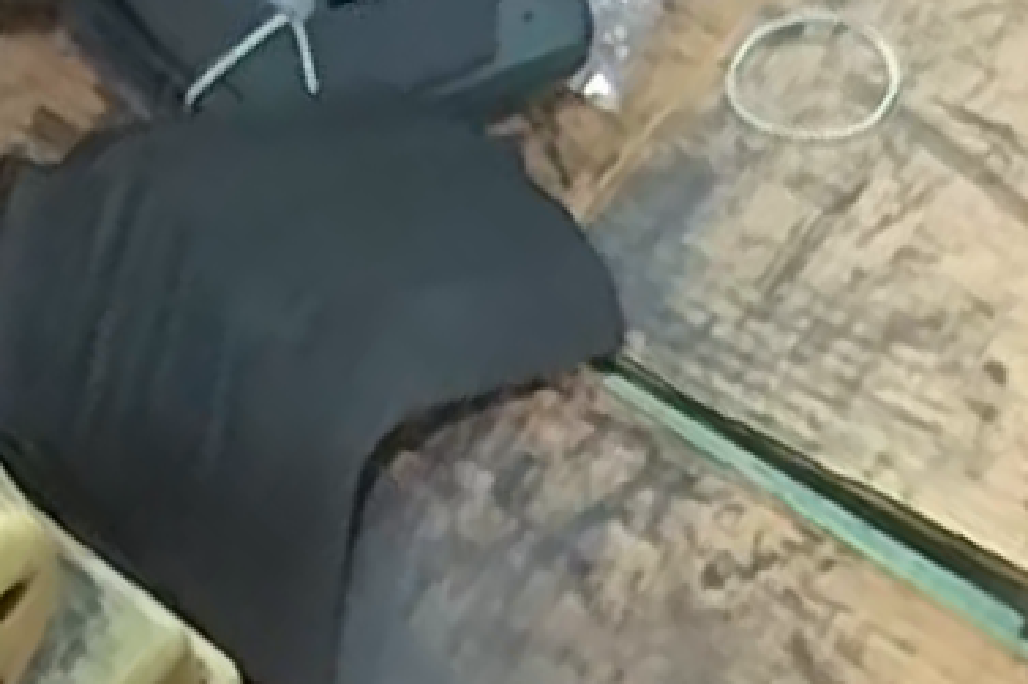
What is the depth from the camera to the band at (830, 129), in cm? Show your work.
Edge pixels: (722, 76), (903, 76)
Real span across the view: about 5.7 cm
Apparent span = 903 - 722 = 181 px
Focal length: about 2000 px
Distance from the camera = focal length * real span / apparent span = 2000 * 5.7 / 181 = 63.0 cm
